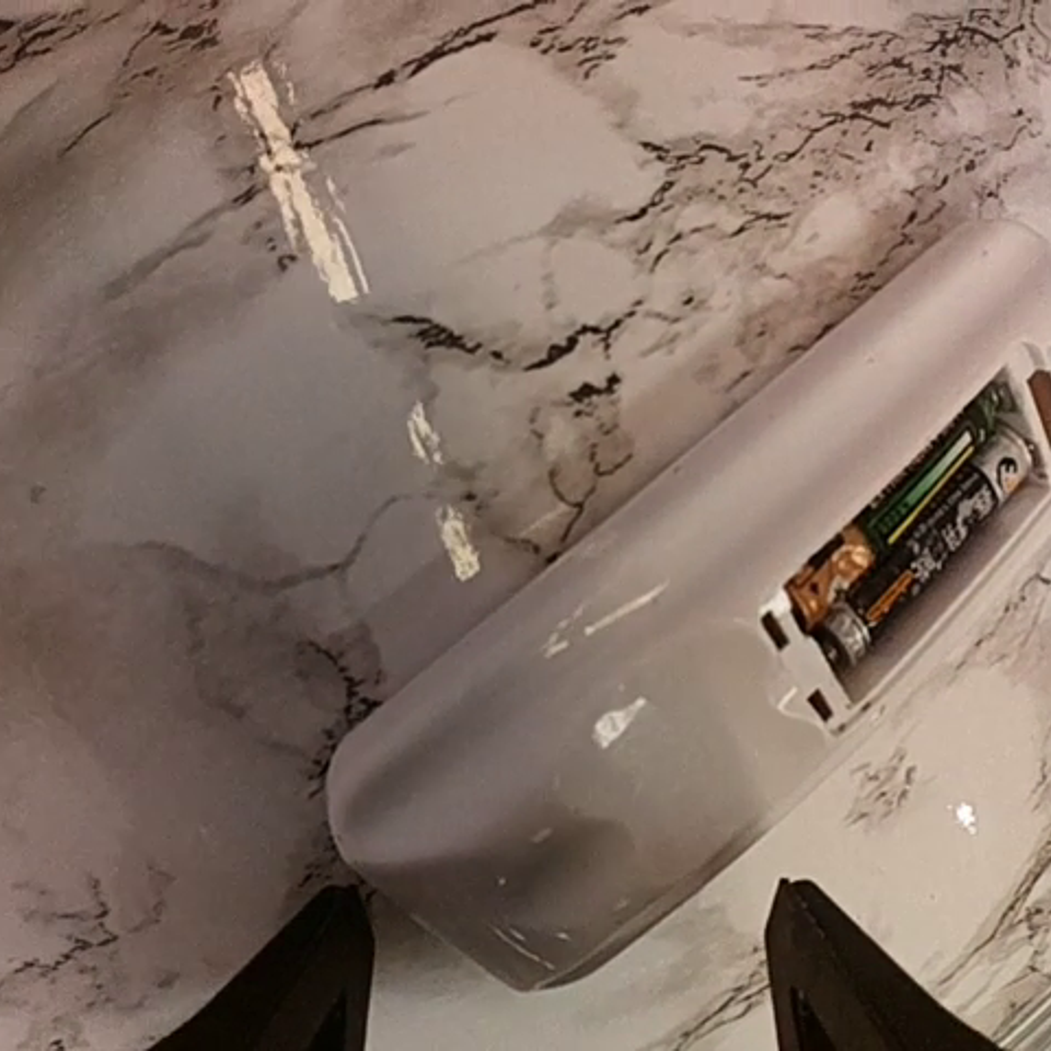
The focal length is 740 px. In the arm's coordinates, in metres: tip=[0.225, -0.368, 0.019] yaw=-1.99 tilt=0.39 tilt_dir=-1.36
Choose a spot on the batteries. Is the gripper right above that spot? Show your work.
Batteries: pixel (931, 537)
Where the gripper would land: (569, 924)
Gap right in the picture: about 0.049 m
Gap up in the picture: about 0.052 m
Picture right, in the arm's axes = (cos(yaw), sin(yaw)) = (cos(-1.99), sin(-1.99)) = (-0.407, -0.913)
Picture up, in the arm's axes = (-sin(yaw), cos(yaw)) = (0.913, -0.407)
Move = gap right * picture right + gap up * picture up = 0.049 * (-0.407, -0.913) + 0.052 * (0.913, -0.407) = (0.028, -0.066) m
Target = tip + move = (0.225, -0.368) + (0.028, -0.066) = (0.253, -0.434) m
Distance to move = sqrt(0.028^2 + (-0.066)^2) = 0.072 m
Lined up (within 0.02 m)? 0.072 >= 0.02, so no
